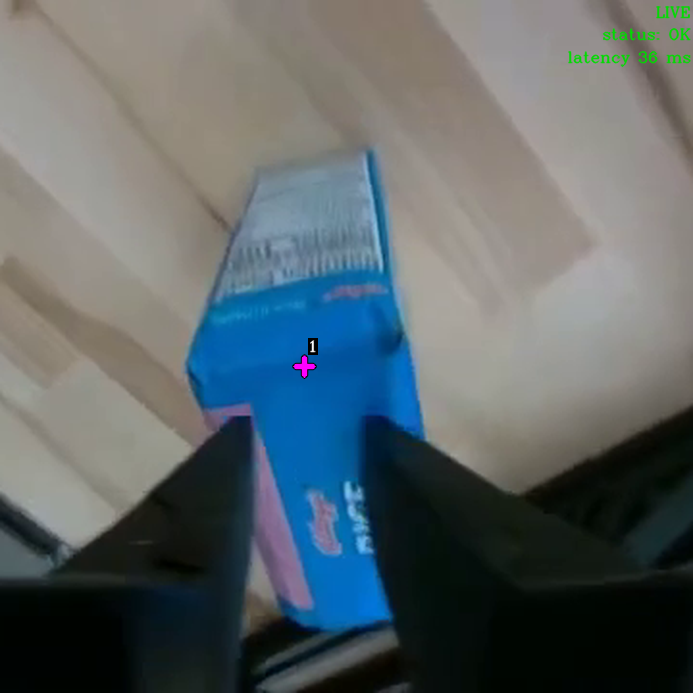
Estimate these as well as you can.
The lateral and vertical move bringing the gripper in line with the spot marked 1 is 3 mm to the left and 14 mm up.
